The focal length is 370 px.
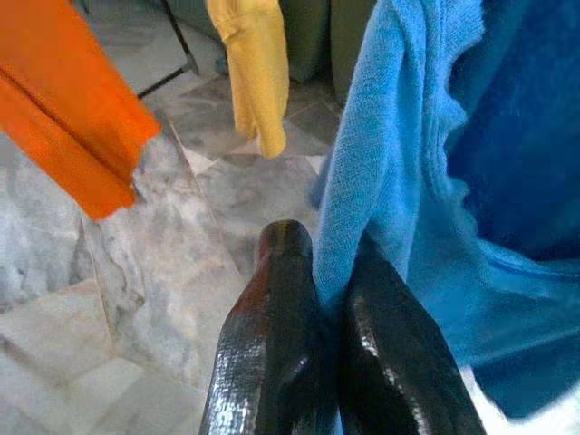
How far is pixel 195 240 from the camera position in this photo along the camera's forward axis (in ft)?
2.883

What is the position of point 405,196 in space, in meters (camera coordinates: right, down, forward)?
(0.027, -0.005, 0.089)

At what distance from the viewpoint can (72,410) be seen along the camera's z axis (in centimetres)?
70.2

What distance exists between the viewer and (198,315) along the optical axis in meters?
0.790

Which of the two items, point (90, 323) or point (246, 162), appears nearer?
point (90, 323)

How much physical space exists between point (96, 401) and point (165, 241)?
35.4 cm

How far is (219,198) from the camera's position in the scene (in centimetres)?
93.8

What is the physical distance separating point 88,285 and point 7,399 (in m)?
0.247

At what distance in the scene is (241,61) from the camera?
1.996 feet

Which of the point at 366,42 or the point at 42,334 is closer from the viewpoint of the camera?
the point at 366,42

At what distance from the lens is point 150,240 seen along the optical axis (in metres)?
0.880

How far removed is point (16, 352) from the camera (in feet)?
2.477

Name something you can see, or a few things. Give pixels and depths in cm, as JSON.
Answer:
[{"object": "cloth", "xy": [380, 181], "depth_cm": 6.8}]

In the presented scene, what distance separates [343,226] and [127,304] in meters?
0.851

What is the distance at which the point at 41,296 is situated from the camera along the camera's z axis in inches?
32.04

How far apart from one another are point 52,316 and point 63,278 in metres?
0.086

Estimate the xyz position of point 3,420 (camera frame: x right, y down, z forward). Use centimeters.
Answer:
(-55.0, 38.8, 69.3)

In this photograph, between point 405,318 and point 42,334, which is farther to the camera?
point 42,334
